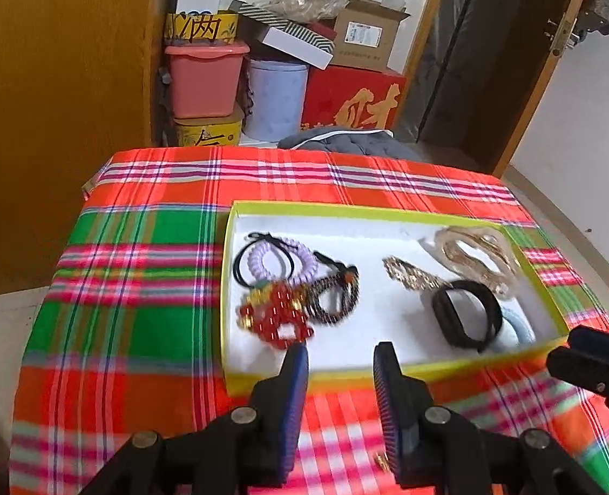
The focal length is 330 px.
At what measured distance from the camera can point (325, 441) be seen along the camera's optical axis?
169mm

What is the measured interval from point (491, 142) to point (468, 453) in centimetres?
213.8

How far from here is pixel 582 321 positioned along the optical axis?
0.880ft

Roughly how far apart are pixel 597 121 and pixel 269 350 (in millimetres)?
1979

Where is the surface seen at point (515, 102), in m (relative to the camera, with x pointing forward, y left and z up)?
(1.514, -1.192, 0.871)

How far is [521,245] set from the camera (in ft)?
1.160

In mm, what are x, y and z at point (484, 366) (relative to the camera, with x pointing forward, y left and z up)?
(205, -129, -87)

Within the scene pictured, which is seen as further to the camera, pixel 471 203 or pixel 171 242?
pixel 471 203

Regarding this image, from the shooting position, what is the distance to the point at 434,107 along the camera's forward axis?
1.730m

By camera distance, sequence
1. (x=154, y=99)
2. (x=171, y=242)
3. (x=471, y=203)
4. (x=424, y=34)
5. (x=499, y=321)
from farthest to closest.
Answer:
(x=424, y=34) → (x=154, y=99) → (x=471, y=203) → (x=171, y=242) → (x=499, y=321)

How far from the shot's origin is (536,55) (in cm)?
127.9

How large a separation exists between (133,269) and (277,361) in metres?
0.137

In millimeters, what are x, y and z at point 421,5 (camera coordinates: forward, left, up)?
(1013, -432, 985)

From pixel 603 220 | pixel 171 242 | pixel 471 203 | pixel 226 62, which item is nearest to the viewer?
pixel 171 242

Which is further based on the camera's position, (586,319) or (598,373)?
(586,319)

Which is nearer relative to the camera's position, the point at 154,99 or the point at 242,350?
the point at 242,350

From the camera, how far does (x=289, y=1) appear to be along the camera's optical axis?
738 mm

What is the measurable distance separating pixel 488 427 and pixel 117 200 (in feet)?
1.248

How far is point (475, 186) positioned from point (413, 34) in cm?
104.9

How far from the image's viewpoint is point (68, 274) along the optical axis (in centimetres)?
22.3

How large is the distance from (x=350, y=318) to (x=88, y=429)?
0.647 feet

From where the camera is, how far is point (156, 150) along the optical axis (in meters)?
0.375

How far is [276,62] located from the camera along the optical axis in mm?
854
